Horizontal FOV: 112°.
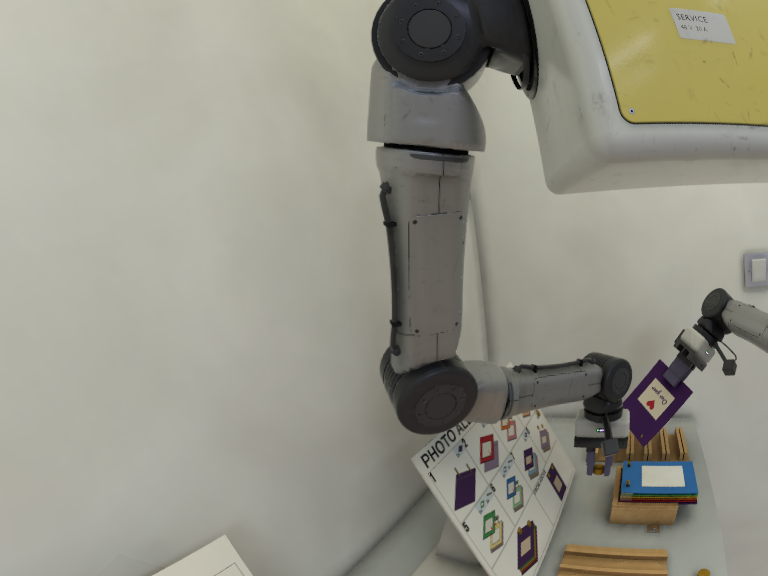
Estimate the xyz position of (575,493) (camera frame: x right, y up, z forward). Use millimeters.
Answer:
(394, -423, 666)

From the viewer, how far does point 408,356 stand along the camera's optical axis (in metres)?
0.415

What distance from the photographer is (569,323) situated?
39.08 inches

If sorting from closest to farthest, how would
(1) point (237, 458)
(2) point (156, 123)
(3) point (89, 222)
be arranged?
(3) point (89, 222), (2) point (156, 123), (1) point (237, 458)

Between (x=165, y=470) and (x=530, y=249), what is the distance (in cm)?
98.3

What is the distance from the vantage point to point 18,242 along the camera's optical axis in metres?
0.235

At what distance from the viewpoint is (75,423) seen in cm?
26.8

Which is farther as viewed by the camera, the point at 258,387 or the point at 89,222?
the point at 258,387

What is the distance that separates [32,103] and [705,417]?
1.435m

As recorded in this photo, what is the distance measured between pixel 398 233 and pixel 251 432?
0.298 meters

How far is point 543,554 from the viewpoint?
0.510 m

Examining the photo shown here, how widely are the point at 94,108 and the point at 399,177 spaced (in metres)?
0.319

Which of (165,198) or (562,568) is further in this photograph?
(562,568)

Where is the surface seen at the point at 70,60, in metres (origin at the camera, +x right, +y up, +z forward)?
(-0.316, 0.229, 0.259)

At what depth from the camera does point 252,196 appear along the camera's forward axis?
1.535 feet

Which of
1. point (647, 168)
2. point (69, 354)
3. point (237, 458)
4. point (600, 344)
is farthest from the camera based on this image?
point (600, 344)

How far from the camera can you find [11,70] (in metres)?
0.207

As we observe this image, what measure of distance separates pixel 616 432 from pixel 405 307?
1.454 feet

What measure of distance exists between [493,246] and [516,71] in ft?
2.592

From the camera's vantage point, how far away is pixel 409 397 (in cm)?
41.1

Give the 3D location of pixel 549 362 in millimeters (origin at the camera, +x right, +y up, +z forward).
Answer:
(471, -212, 1037)

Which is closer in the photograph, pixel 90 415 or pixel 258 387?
pixel 90 415

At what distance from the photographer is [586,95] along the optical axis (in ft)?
0.617
